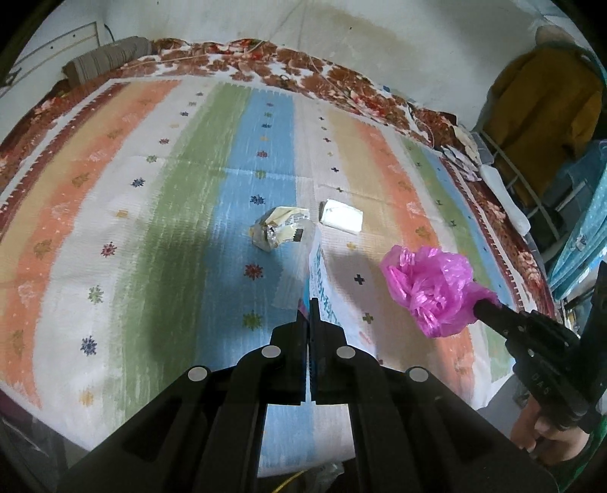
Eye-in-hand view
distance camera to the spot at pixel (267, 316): 9.7 inches.
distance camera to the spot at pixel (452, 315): 6.3 inches.
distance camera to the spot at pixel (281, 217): 11.7 inches.
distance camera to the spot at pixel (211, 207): 11.6 inches.
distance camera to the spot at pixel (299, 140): 18.1 inches.
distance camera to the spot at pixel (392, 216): 16.8 inches.
